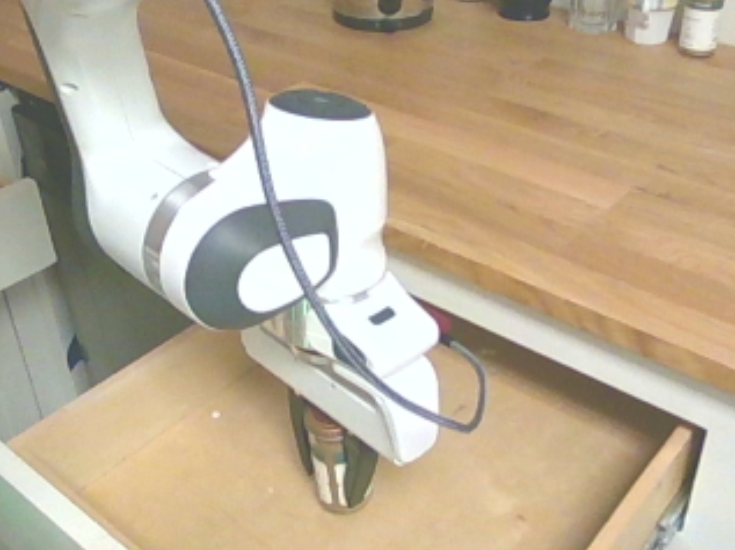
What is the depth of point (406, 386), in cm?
62.7
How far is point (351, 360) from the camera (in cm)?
62.4
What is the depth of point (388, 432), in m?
0.647
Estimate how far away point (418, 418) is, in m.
0.637
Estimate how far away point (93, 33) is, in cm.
53.0
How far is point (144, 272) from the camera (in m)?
0.572
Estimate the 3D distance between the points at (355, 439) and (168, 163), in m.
0.261
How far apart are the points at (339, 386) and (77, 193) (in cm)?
23.3
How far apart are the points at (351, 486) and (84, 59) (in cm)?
39.1
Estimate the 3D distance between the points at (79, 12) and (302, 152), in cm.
16.1
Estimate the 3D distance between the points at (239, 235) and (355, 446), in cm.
24.5
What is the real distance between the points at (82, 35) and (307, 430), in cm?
37.6
